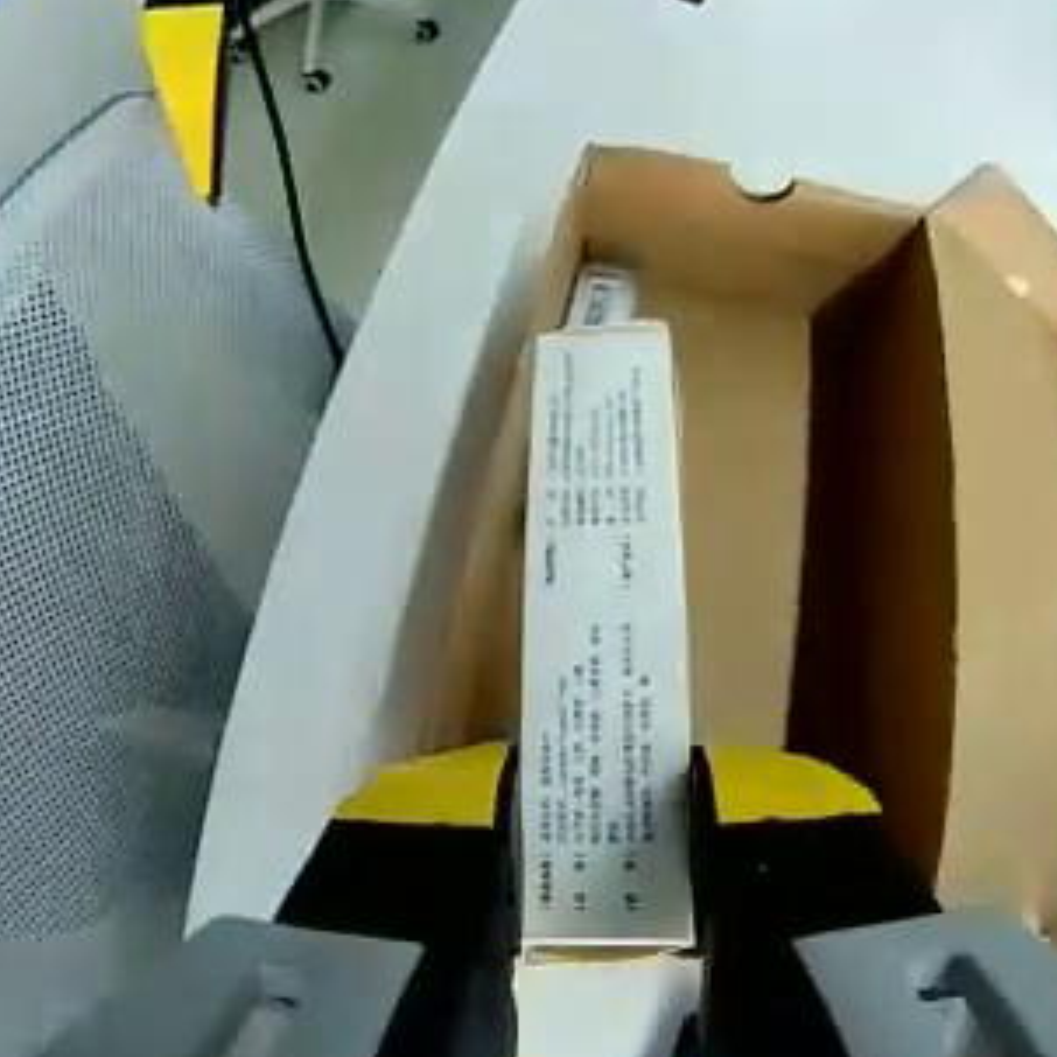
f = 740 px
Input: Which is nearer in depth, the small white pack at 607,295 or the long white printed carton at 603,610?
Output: The long white printed carton is closest.
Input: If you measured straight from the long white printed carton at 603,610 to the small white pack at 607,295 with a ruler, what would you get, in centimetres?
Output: roughly 22.5 cm
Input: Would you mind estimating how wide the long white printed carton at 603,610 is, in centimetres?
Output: Somewhere near 2.9 cm.
